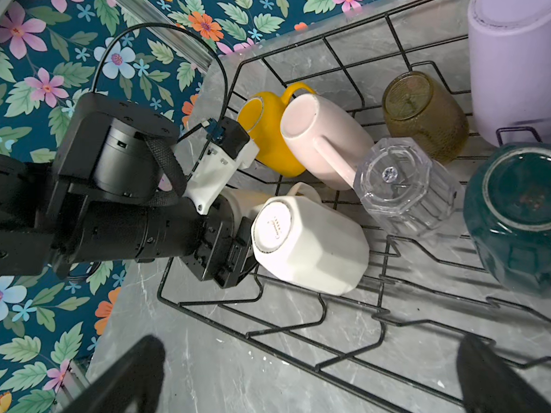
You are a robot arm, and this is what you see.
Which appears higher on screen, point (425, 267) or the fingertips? point (425, 267)
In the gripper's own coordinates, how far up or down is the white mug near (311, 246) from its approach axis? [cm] 9.0cm down
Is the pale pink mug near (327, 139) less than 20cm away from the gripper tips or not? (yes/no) no
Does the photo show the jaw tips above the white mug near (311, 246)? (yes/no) no
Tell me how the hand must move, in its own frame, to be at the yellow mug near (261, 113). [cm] 4.9cm left; 2.9cm down; 31.1cm forward
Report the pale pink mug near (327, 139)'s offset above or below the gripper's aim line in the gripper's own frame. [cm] 3.2cm down
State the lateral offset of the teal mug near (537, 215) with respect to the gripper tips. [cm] 12.5cm right
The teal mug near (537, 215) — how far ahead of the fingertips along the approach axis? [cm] approximately 7.8cm
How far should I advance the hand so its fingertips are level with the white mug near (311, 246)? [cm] approximately 15.2cm
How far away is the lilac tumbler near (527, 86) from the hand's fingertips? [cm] approximately 23.4cm
